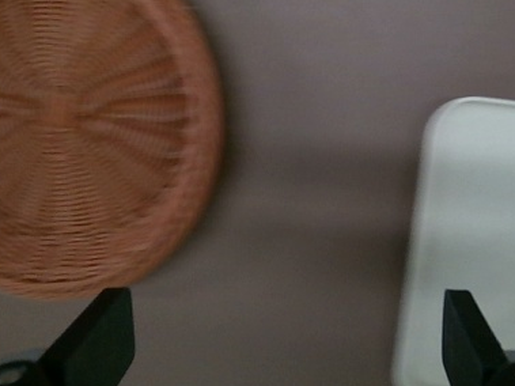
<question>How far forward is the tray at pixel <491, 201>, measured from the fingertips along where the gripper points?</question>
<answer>Approximately 25 cm.</answer>
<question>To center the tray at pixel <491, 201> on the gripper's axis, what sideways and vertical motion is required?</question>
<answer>In gripper coordinates, pointing the fingers straight at the tray at pixel <491, 201> calls for a shift of 14 cm to the right and 5 cm down.</answer>
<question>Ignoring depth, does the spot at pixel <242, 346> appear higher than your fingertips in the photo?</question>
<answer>No.</answer>
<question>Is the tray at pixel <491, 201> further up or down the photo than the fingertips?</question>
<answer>The tray at pixel <491, 201> is further up in the photo.</answer>
